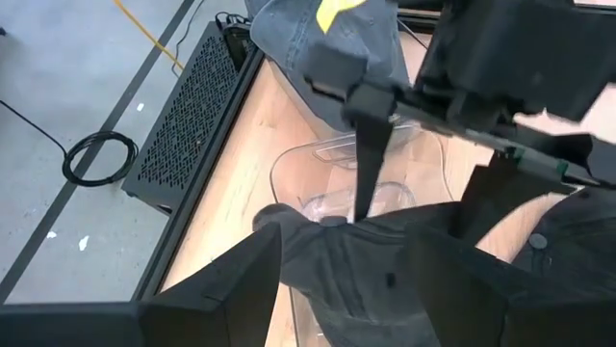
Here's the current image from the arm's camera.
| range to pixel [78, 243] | 53.6 in |
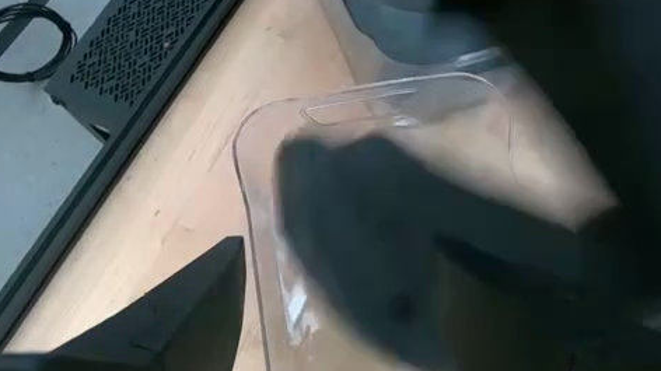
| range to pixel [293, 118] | 15.5 in |
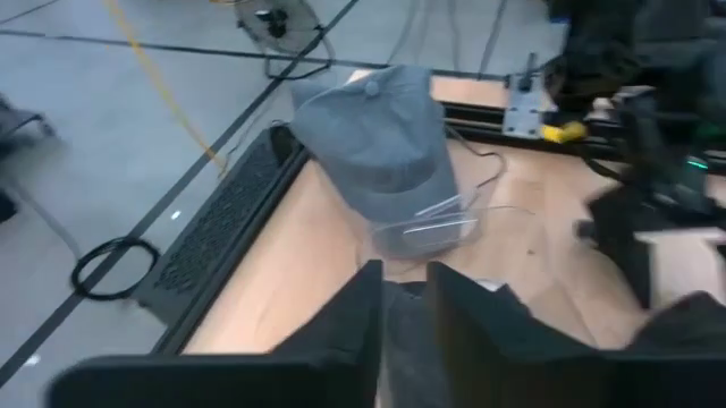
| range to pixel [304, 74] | 99.8 in |
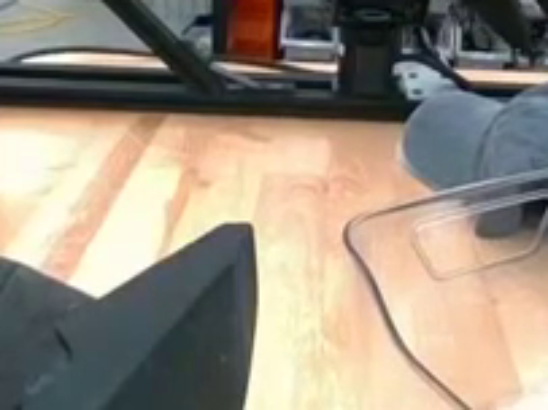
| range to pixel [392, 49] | 29.7 in |
